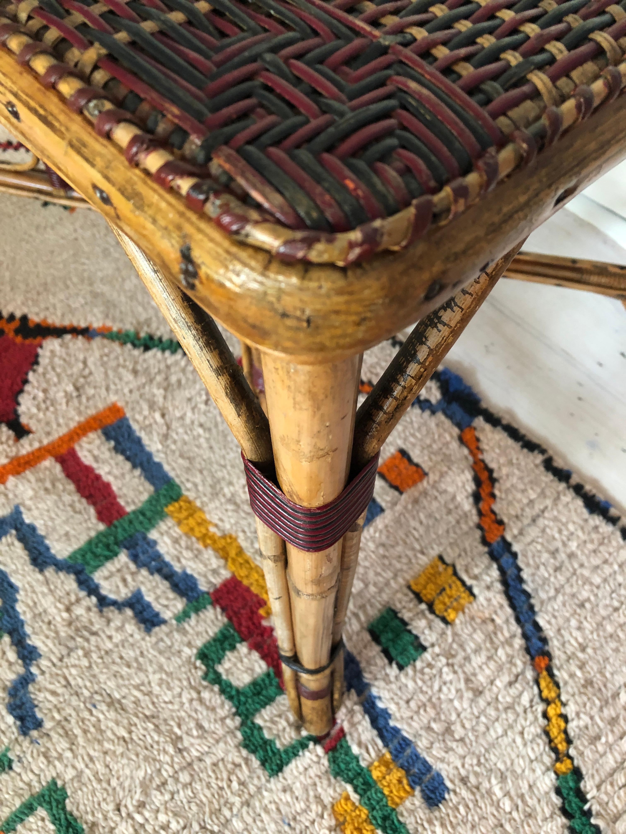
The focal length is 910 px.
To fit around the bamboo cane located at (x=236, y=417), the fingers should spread 21 millimetres.
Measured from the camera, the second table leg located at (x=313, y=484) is 498 millimetres away.
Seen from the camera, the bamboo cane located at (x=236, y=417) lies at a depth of 531 millimetres.
